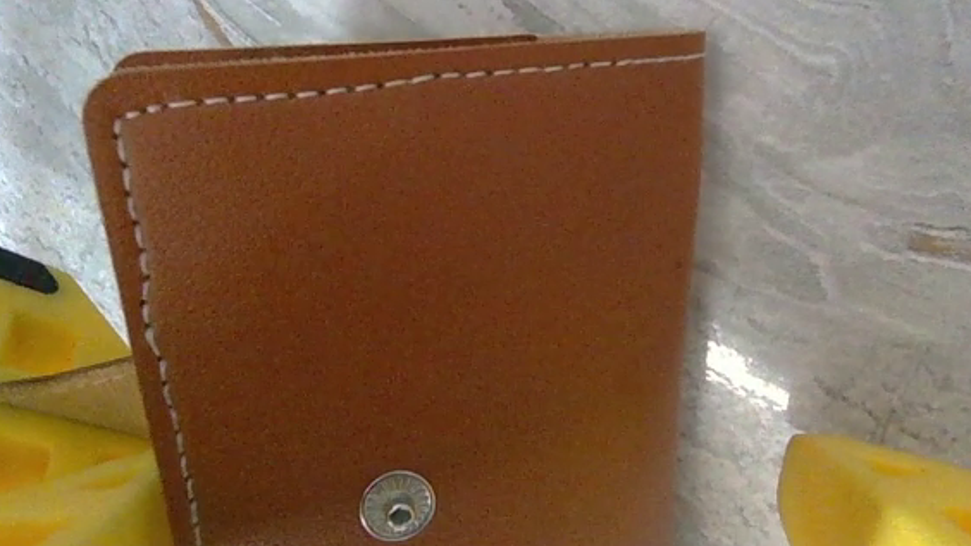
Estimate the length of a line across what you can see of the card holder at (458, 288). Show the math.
True size: about 6.7 cm
Edge pixels: (129, 331), (682, 331)
Apparent size = 682 - 129 = 553 px
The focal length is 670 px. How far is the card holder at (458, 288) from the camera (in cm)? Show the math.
Depth = focal length * true size / apparent size = 670 * 6.7 / 553 = 8.1 cm
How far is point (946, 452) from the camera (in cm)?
9.4
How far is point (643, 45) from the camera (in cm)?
7.9
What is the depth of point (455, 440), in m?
0.083
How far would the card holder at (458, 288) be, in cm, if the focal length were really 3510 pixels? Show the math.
Depth = focal length * true size / apparent size = 3510 * 6.7 / 553 = 42.5 cm
